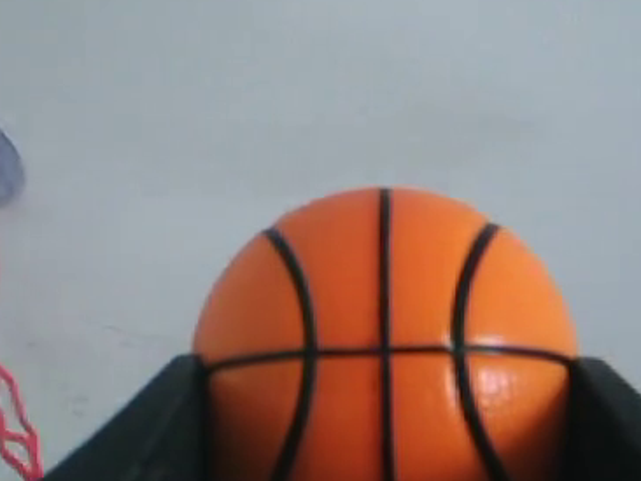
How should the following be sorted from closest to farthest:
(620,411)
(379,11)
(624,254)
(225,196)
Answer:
(620,411) < (379,11) < (624,254) < (225,196)

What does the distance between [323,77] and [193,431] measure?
16.5 centimetres

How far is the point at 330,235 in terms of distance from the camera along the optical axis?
11.3cm

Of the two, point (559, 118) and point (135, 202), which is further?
point (135, 202)

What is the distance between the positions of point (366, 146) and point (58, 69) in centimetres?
10.0

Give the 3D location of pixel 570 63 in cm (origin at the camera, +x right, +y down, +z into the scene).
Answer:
(6.8, -4.8, 22.9)

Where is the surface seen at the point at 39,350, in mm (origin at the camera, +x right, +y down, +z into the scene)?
(-110, 43, 357)

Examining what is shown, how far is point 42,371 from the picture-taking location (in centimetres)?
36.3

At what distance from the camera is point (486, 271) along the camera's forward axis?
10.8 centimetres

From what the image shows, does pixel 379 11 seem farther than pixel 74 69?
No

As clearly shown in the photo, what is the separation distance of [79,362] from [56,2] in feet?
0.498

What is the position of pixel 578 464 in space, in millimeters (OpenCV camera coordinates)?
(31, 27, 104)

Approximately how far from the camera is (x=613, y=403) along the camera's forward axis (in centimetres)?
10.0

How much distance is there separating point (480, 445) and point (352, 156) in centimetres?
17.1

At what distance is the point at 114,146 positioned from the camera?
288 millimetres

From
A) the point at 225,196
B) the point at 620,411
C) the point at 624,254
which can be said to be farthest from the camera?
the point at 225,196

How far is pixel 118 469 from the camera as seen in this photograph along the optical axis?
0.088 metres

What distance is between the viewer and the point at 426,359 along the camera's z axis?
0.337 ft

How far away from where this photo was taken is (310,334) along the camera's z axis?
10.7cm

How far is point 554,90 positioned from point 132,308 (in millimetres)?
178

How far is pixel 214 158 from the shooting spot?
28.0 cm

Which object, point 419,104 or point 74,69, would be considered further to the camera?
point 74,69
